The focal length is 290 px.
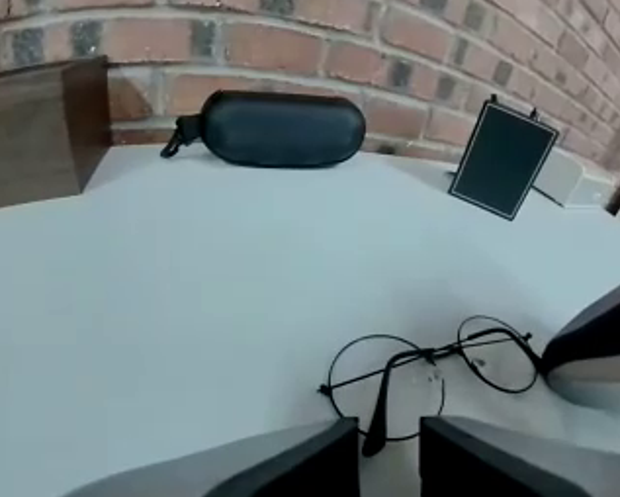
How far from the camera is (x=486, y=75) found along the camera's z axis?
1.280 feet

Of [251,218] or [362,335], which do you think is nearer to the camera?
[362,335]

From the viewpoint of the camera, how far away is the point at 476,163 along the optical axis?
292mm

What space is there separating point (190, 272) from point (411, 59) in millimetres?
382

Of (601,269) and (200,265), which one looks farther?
(601,269)

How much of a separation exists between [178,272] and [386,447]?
5.66 inches

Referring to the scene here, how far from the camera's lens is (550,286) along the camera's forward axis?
0.673 feet

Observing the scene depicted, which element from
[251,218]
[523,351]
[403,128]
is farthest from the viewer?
[403,128]

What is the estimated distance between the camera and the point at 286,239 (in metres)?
0.211

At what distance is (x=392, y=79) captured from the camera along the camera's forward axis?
0.367 m

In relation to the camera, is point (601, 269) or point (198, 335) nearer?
point (198, 335)

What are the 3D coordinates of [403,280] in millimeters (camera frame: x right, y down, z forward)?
(62, 21, 190)

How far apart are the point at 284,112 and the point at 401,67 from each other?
0.204 m

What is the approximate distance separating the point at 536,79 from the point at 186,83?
0.573 meters

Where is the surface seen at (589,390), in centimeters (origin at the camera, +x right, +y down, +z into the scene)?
(13.0, 6.8, 9.0)

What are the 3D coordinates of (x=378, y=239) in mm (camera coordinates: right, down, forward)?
(53, -7, 226)

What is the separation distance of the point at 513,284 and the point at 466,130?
35.7cm

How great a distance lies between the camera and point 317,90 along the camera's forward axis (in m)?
0.355

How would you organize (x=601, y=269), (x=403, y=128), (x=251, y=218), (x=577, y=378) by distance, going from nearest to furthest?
1. (x=577, y=378)
2. (x=251, y=218)
3. (x=601, y=269)
4. (x=403, y=128)

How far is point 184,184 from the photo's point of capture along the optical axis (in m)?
0.257

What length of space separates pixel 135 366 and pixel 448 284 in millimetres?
192

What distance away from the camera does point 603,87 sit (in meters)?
0.452

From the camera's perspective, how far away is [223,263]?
184 mm
